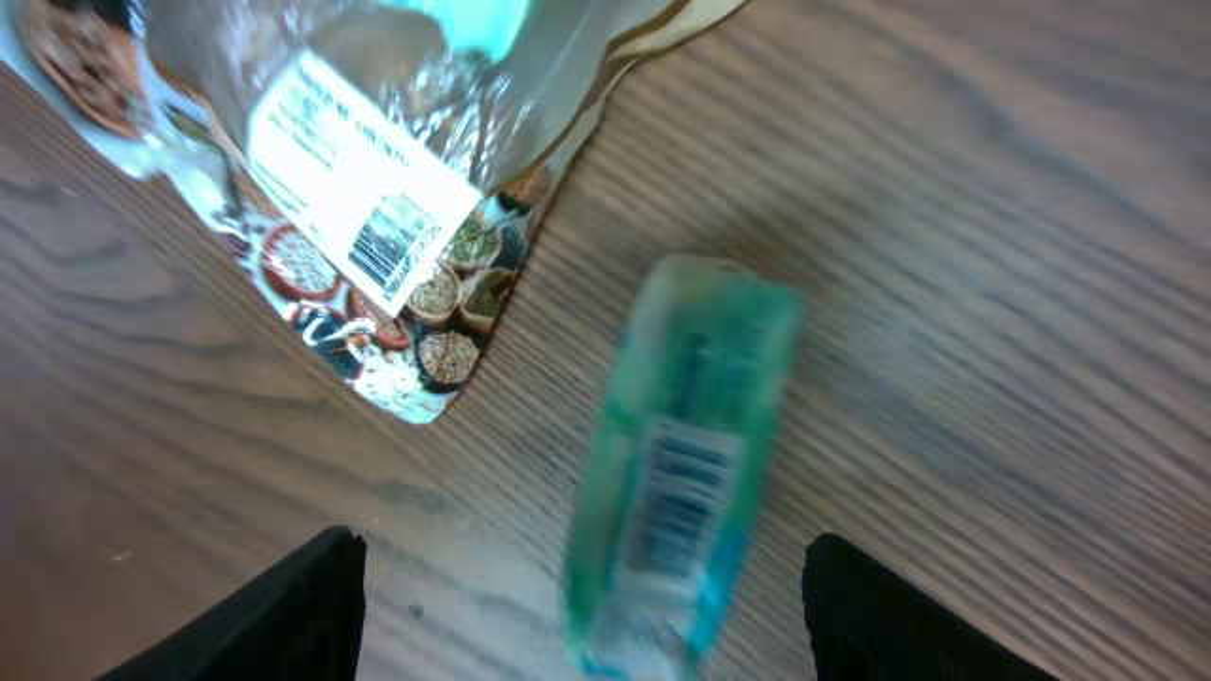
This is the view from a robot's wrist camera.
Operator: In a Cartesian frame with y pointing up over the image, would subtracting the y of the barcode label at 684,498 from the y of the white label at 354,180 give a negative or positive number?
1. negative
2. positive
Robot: 2
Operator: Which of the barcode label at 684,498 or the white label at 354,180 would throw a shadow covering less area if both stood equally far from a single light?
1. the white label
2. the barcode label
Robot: 2
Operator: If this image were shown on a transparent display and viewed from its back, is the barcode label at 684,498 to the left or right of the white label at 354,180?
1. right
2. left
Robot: 2
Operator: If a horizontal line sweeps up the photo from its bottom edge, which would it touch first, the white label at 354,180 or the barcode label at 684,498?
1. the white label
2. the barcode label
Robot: 2
